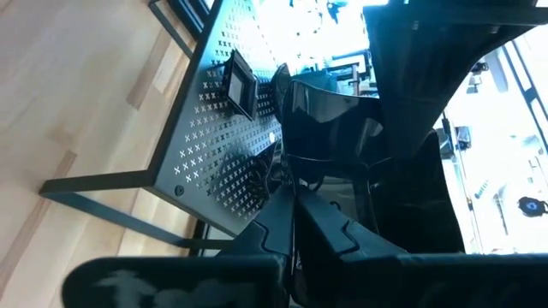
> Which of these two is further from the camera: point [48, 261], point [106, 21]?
point [106, 21]
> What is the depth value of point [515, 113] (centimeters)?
around 283.9 centimetres
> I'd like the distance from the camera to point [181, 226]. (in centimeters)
around 44.3 centimetres
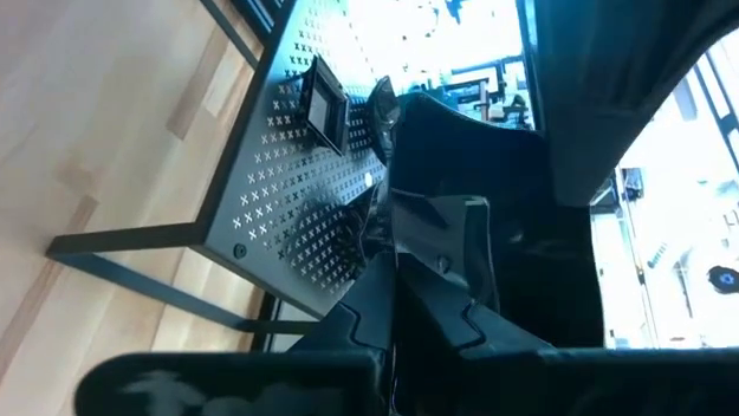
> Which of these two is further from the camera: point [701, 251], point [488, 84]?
point [488, 84]
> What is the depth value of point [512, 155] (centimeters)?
around 13.1 centimetres
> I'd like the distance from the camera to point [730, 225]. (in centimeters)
around 292.4 centimetres
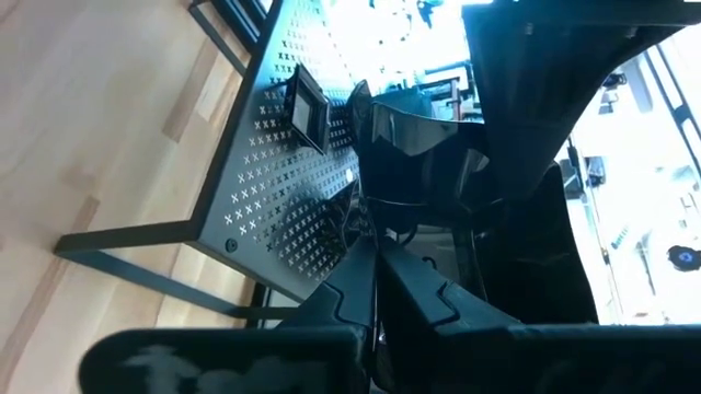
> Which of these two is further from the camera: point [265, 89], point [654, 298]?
point [654, 298]
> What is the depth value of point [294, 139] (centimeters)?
around 32.2 centimetres
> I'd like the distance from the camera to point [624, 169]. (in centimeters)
around 320.0 centimetres
